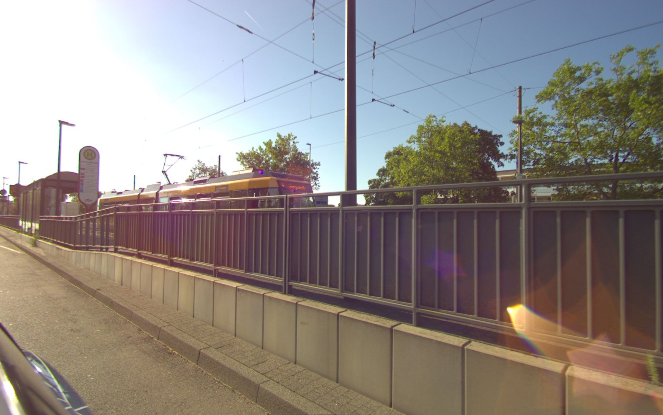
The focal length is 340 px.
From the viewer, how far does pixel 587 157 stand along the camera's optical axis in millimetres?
23403

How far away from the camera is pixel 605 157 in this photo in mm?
26140

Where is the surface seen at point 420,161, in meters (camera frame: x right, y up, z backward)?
(7.69, 3.59, -28.21)

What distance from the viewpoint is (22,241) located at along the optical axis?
17.6 m

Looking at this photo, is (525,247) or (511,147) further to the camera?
(511,147)

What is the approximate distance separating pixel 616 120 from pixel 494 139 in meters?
12.9

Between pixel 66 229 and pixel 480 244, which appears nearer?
pixel 480 244

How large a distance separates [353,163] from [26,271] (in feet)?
33.8

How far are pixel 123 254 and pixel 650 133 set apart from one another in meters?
29.1

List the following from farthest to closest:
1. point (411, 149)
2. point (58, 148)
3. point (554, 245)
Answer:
point (411, 149), point (58, 148), point (554, 245)

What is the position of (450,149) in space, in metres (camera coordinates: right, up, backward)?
(10.05, 4.45, -27.80)

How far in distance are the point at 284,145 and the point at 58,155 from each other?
3288 centimetres

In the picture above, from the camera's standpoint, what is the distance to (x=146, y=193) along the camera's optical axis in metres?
23.4

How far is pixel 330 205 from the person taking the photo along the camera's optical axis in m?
3.00

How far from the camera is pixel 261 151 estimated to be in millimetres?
47058

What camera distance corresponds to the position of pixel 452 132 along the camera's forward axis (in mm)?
27309

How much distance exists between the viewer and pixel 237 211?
3991 millimetres

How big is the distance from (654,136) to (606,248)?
2799 centimetres

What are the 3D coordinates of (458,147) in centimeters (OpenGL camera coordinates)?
(1089, 466, -2837)

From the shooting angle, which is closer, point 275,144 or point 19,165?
point 19,165

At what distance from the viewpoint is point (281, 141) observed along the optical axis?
4493cm

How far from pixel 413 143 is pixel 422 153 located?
146 inches

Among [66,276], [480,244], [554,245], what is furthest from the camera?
[66,276]
